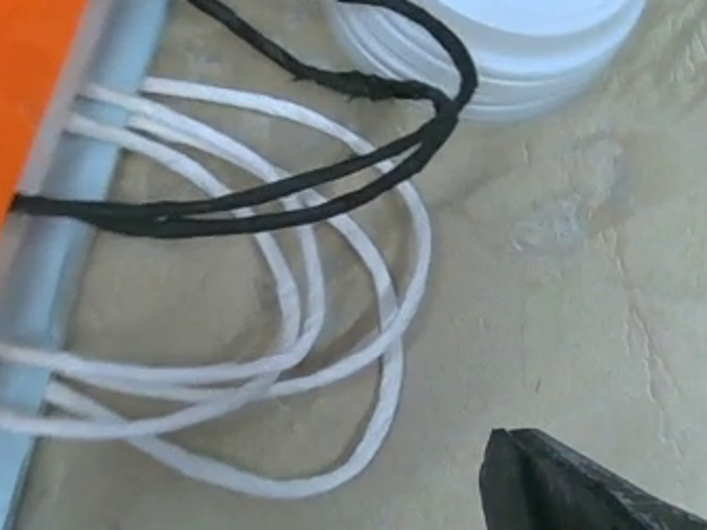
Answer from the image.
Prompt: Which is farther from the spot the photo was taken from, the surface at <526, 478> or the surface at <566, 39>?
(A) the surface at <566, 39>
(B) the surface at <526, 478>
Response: A

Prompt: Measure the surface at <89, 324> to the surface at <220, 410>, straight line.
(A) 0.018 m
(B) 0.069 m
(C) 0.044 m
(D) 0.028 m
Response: C

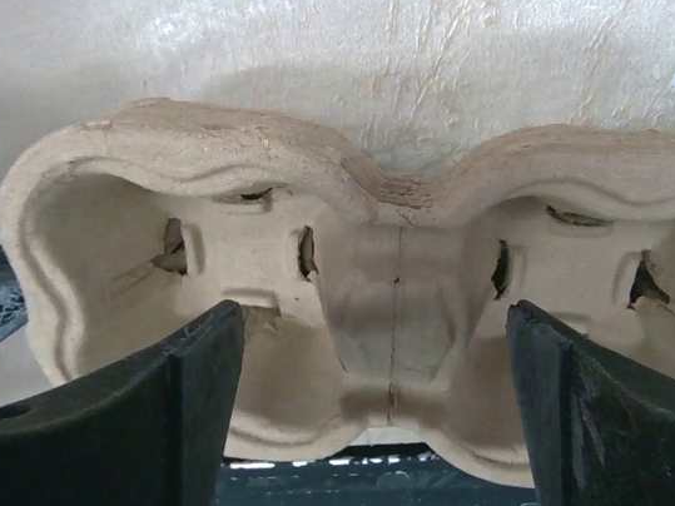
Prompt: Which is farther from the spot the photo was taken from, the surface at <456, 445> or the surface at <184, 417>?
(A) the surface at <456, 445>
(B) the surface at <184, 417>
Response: A

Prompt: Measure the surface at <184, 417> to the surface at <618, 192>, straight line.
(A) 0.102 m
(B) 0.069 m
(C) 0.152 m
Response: A

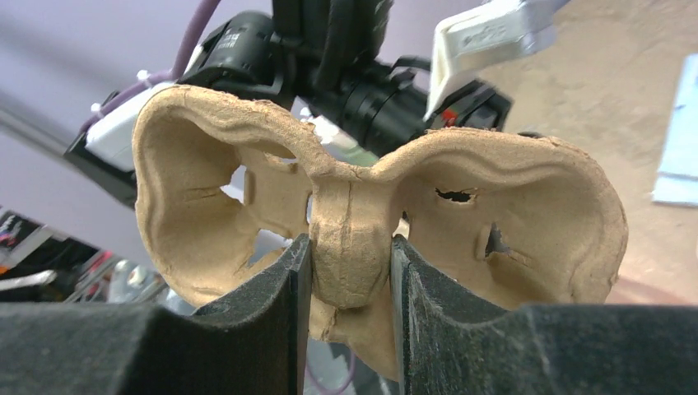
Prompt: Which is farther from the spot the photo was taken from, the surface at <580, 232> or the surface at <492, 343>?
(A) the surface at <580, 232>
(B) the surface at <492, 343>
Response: A

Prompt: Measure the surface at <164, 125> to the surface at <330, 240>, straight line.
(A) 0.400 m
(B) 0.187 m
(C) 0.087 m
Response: C

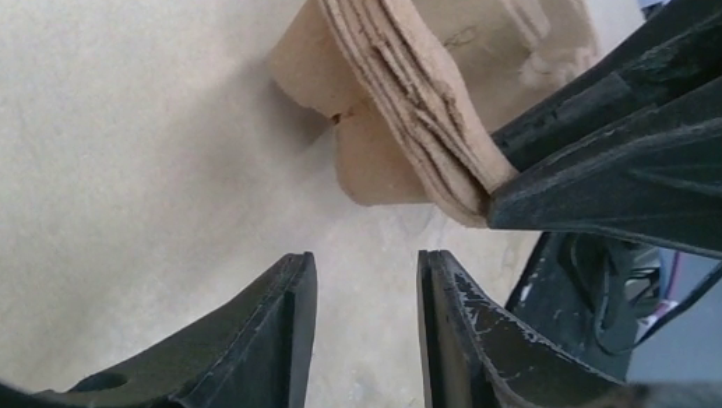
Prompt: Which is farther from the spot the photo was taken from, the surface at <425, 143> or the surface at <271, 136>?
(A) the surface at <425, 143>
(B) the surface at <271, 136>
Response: B

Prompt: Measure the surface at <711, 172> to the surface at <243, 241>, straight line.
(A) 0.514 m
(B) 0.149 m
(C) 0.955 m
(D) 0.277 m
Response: B

